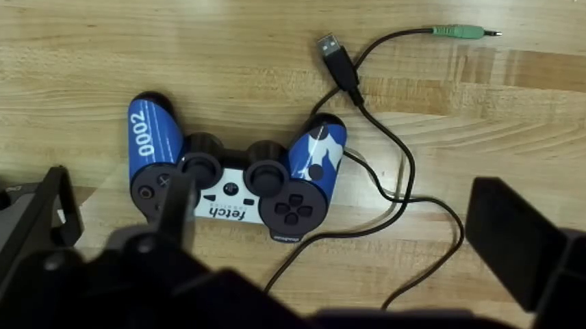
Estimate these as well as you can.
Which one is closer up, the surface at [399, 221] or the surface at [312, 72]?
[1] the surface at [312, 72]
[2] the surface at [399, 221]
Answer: 1
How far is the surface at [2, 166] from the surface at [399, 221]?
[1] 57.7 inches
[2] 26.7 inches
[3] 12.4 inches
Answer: 3
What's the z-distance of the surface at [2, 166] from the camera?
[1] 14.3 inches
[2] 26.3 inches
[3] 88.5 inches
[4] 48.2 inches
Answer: 1
